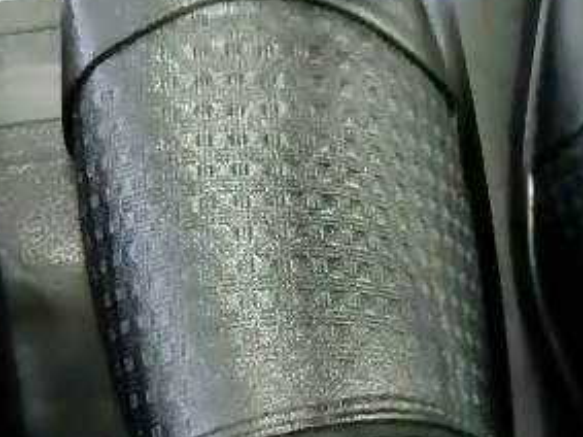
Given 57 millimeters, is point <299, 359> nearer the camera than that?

nope

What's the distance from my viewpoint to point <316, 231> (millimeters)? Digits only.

111

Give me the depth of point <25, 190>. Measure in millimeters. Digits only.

183

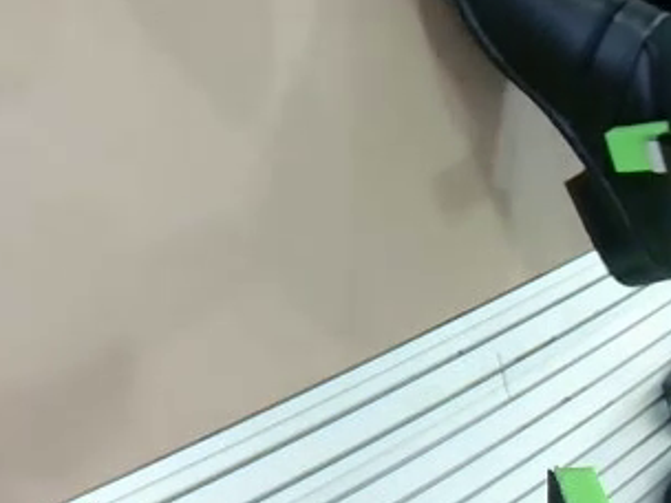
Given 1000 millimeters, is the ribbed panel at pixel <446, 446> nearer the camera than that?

yep

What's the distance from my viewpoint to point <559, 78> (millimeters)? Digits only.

403

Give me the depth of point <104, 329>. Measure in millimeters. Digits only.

361

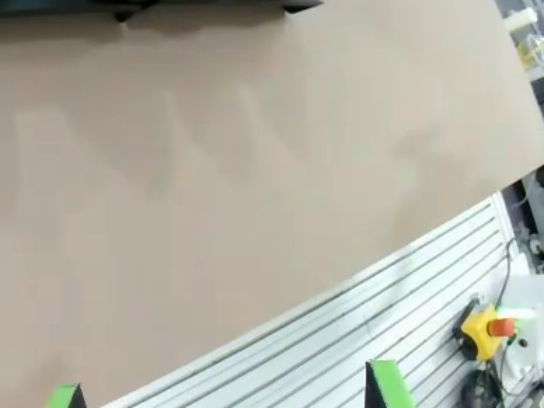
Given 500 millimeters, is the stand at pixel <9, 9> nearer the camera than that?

yep

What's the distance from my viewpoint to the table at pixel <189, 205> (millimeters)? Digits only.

479

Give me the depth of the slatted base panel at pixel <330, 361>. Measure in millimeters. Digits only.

710

